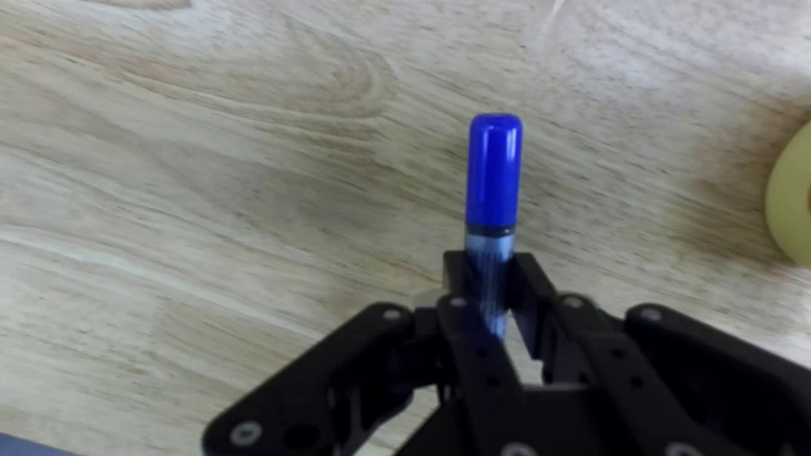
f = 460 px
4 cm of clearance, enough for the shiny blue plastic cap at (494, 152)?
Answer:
yes
